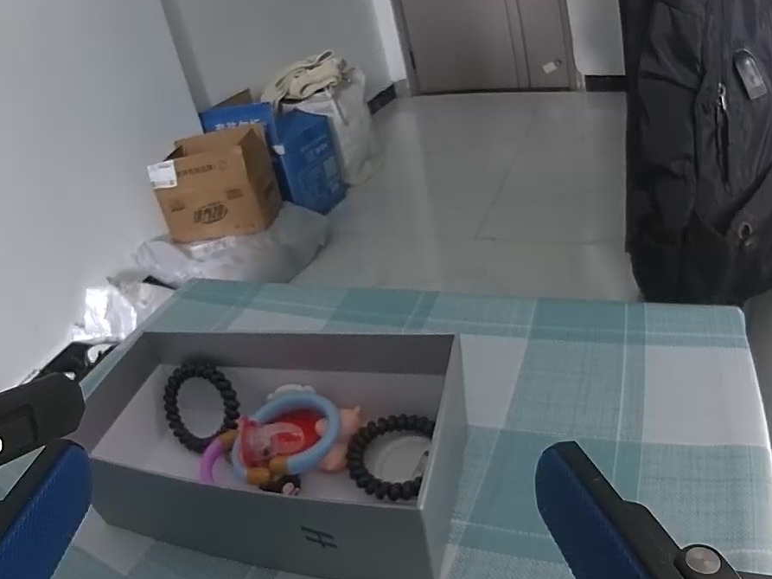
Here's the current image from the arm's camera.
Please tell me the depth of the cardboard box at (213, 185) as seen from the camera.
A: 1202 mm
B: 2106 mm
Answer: A
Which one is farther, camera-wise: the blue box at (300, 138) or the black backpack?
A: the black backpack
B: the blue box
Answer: B
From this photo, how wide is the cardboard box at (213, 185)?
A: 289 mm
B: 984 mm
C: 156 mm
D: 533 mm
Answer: A
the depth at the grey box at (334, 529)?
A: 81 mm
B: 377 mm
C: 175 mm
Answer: C
